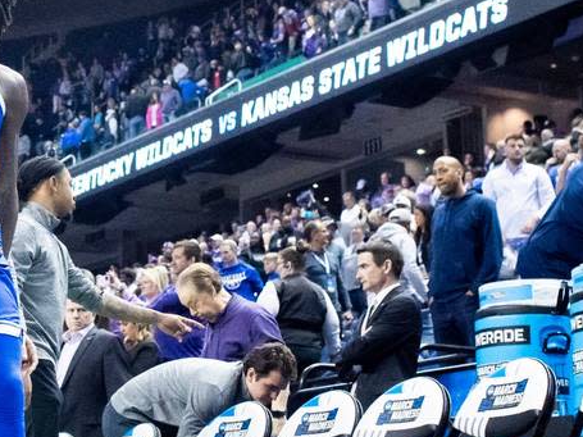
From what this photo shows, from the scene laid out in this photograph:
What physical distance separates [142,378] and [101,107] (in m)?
20.7

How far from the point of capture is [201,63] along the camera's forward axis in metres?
25.2

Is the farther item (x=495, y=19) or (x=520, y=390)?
(x=495, y=19)

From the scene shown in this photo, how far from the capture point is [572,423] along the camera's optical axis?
5282 millimetres

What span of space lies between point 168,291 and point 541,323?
3.27 m

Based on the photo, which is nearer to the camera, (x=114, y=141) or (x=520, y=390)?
(x=520, y=390)

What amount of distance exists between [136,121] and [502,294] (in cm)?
1925

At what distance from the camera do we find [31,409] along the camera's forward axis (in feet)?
19.2

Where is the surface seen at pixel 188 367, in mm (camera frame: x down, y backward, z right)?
(651, -6865, -449)

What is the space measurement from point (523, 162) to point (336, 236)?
3596mm

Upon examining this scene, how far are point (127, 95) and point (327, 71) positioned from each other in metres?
6.89

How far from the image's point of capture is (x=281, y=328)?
8.14 metres

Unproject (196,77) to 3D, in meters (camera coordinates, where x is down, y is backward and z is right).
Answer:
(-2.27, -25.07, -1.52)

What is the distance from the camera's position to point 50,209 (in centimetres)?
572

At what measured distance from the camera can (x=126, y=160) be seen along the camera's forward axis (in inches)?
954

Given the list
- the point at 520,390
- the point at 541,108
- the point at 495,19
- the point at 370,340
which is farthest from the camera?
the point at 541,108

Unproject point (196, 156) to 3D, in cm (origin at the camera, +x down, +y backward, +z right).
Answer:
(-91, -2299, -139)

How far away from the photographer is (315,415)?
5.93 m

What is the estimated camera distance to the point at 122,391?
7.01 m

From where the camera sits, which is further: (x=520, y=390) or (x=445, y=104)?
(x=445, y=104)

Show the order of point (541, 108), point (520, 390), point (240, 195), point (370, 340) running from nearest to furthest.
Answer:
point (520, 390) → point (370, 340) → point (541, 108) → point (240, 195)

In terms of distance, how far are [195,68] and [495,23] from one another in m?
8.74

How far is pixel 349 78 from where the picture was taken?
1974cm
